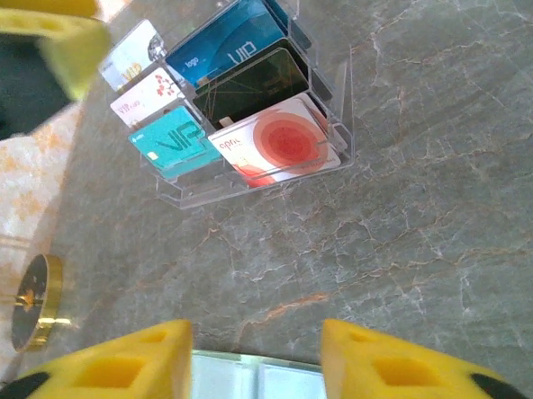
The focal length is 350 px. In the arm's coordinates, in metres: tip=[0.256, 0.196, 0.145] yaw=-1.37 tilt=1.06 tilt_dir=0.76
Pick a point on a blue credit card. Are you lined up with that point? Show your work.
Blue credit card: pixel (246, 27)
Where the gripper would land if it went straight down: (432, 338)
Offset right in the picture ~ -0.046 m
Offset up in the picture ~ 0.180 m
Picture right, in the arm's axes = (cos(yaw), sin(yaw)) = (cos(-1.37), sin(-1.37)) = (0.199, -0.980)
Picture up, in the arm's axes = (-sin(yaw), cos(yaw)) = (0.980, 0.199)
Move = offset right * picture right + offset up * picture up = -0.046 * (0.199, -0.980) + 0.180 * (0.980, 0.199) = (0.167, 0.081) m
Target = tip + move = (0.256, 0.196) + (0.167, 0.081) = (0.423, 0.277) m
Distance to move = sqrt(0.167**2 + 0.081**2) = 0.186 m
Lined up (within 0.02 m)? 0.186 >= 0.02, so no
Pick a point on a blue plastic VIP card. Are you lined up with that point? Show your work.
Blue plastic VIP card: pixel (174, 143)
Where the gripper would land if it went straight down: (432, 338)
Offset right in the picture ~ -0.169 m
Offset up in the picture ~ 0.164 m
Picture right, in the arm's axes = (cos(yaw), sin(yaw)) = (cos(-1.37), sin(-1.37)) = (0.199, -0.980)
Picture up, in the arm's axes = (-sin(yaw), cos(yaw)) = (0.980, 0.199)
Move = offset right * picture right + offset up * picture up = -0.169 * (0.199, -0.980) + 0.164 * (0.980, 0.199) = (0.127, 0.198) m
Target = tip + move = (0.256, 0.196) + (0.127, 0.198) = (0.383, 0.394) m
Distance to move = sqrt(0.127**2 + 0.198**2) = 0.235 m
Lined up (within 0.02 m)? 0.235 >= 0.02, so no
